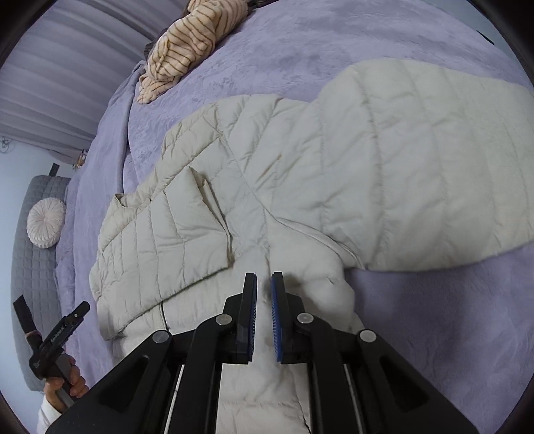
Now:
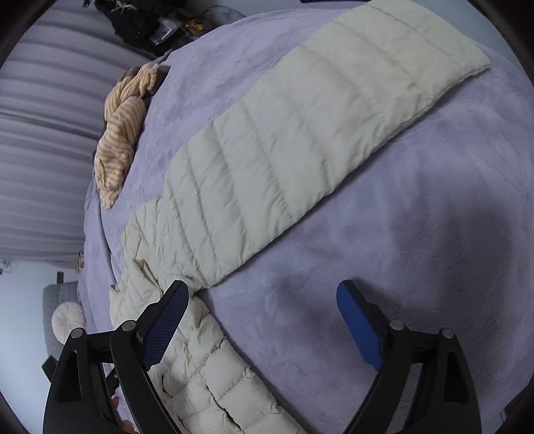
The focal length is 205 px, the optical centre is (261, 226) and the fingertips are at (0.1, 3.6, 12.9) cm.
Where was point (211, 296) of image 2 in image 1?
[360, 283]
